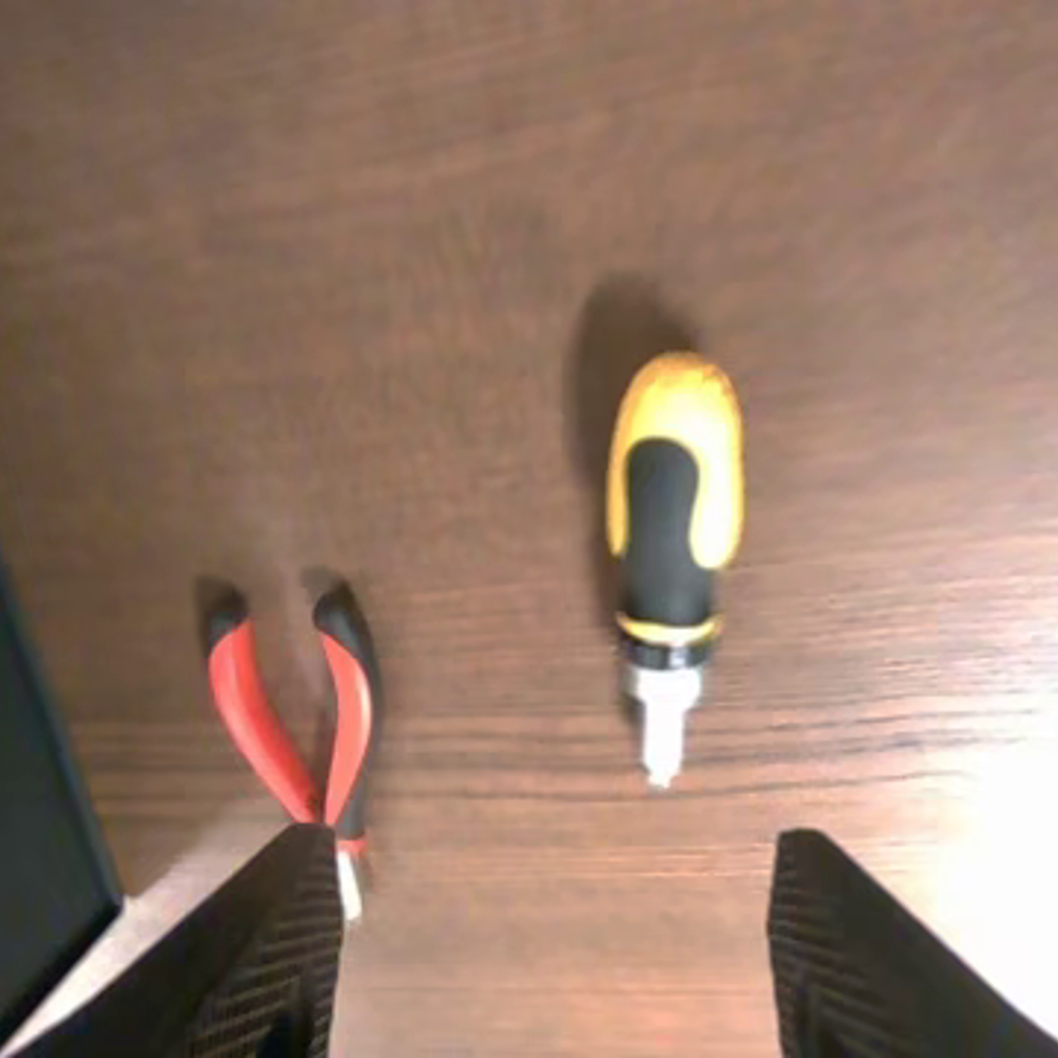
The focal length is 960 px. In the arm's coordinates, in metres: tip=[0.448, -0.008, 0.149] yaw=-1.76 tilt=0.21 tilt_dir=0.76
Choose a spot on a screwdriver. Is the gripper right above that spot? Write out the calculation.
Screwdriver: pixel (674, 465)
Where the gripper would land: (653, 507)
Gap right in the picture ≈ 0.004 m
Gap up in the picture ≈ 0.010 m
Picture right, in the arm's axes = (cos(yaw), sin(yaw)) = (cos(-1.76), sin(-1.76)) = (-0.188, -0.982)
Picture up, in the arm's axes = (-sin(yaw), cos(yaw)) = (0.982, -0.188)
Move = gap right × picture right + gap up × picture up = 0.004 × (-0.188, -0.982) + 0.010 × (0.982, -0.188) = (0.009, -0.006) m
New position = tip + move = (0.448, -0.008) + (0.009, -0.006) = (0.457, -0.014) m
Length of the move = √(0.009² + (-0.006)²) = 0.011 m
Lined up (within 0.02 m)? 0.011 < 0.02, so yes
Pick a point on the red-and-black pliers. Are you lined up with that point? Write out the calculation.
Red-and-black pliers: pixel (257, 733)
Where the gripper would land: (653, 507)
Gap right in the picture ≈ -0.115 m
Gap up in the picture ≈ -0.082 m
Picture right, in the arm's axes = (cos(yaw), sin(yaw)) = (cos(-1.76), sin(-1.76)) = (-0.188, -0.982)
Picture up, in the arm's axes = (-sin(yaw), cos(yaw)) = (0.982, -0.188)
Move = gap right × picture right + gap up × picture up = -0.115 × (-0.188, -0.982) + (-0.082) × (0.982, -0.188) = (-0.059, 0.128) m
New position = tip + move = (0.448, -0.008) + (-0.059, 0.128) = (0.389, 0.120) m
Length of the move = √((-0.059)² + 0.128²) = 0.141 m
Lined up (within 0.02 m)? 0.141 ≥ 0.02, so no
